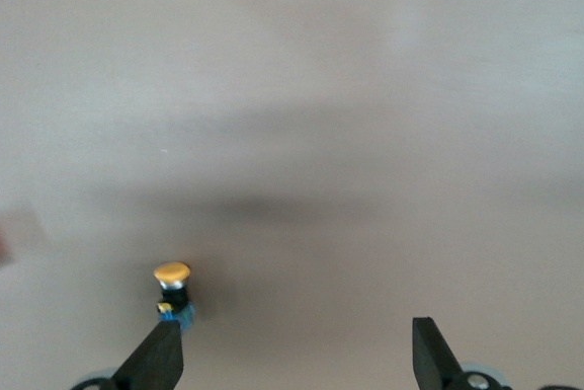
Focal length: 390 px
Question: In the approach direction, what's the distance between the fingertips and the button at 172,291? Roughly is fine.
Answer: Still 30 cm.

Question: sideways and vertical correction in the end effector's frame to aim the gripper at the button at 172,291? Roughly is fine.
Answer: Move the gripper 17 cm to the left and 11 cm down.

